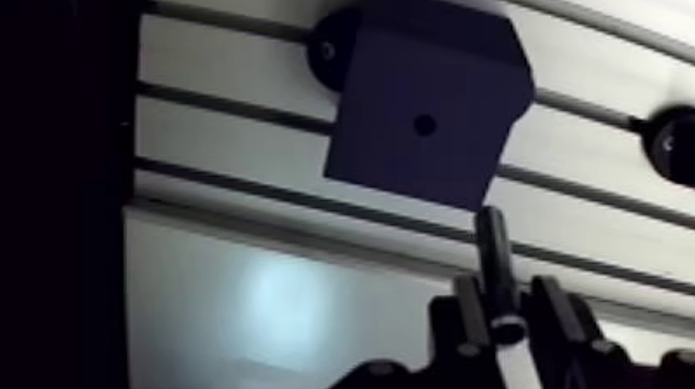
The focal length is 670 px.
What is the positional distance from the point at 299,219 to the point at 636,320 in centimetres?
23.3

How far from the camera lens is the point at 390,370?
12.8cm

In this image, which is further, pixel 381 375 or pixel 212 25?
pixel 212 25

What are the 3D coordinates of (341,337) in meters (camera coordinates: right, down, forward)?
(-0.004, 0.096, 0.440)

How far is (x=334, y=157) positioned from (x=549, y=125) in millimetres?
132

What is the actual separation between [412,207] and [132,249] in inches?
7.04

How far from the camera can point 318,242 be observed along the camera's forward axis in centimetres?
40.8

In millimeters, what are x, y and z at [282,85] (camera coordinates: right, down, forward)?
(-35, -59, 358)

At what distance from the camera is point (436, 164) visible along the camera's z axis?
293mm

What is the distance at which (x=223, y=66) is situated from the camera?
355mm

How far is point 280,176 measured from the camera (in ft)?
1.276

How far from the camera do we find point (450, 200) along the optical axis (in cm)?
30.2

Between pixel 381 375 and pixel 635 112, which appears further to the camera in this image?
pixel 635 112

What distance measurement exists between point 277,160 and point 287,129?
0.070ft

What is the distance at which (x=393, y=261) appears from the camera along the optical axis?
0.409 metres

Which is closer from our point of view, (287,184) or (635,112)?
(635,112)

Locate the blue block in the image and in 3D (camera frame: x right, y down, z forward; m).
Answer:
(402, 68), at (0.022, -0.052, 0.272)

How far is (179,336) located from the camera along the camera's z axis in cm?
45.2
